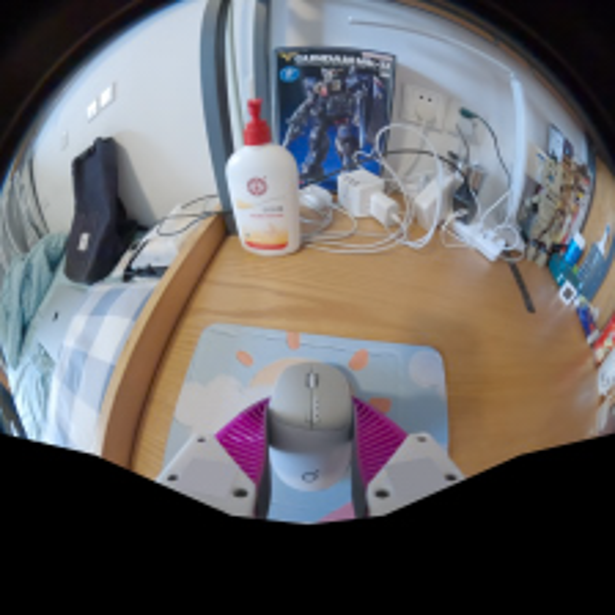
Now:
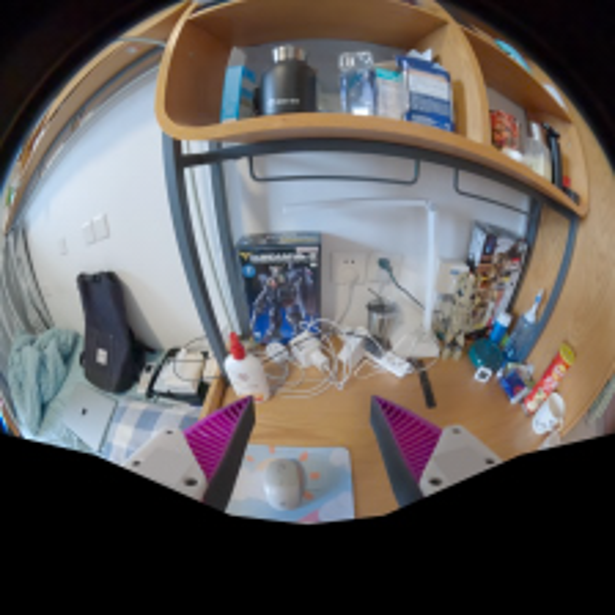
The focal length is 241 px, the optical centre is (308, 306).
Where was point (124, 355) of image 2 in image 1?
[104, 228]
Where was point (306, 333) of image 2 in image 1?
[362, 171]
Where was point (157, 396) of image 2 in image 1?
[135, 276]
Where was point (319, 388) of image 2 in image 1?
[383, 247]
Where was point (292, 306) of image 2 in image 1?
[347, 126]
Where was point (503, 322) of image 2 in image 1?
[579, 243]
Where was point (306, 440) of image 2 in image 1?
[363, 327]
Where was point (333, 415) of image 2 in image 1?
[410, 290]
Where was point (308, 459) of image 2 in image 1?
[368, 367]
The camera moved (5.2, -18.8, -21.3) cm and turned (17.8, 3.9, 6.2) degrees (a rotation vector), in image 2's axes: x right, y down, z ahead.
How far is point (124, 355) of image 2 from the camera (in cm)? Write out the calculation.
In image 1: (104, 228)
Lens distortion: too large to triangulate
Estimated depth ≈ 65.9 cm
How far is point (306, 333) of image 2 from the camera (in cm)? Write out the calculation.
In image 1: (362, 171)
Lens distortion: too large to triangulate
Estimated depth ≈ 62.9 cm
